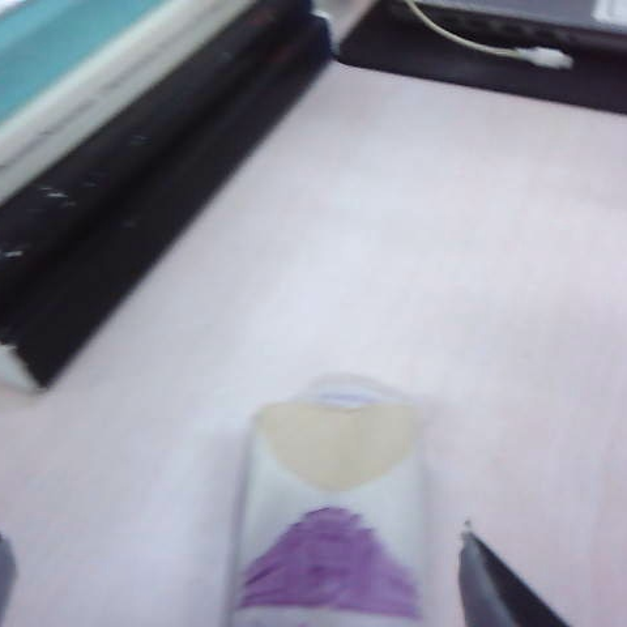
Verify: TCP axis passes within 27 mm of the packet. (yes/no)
No

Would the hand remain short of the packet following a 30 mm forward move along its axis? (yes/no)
Yes

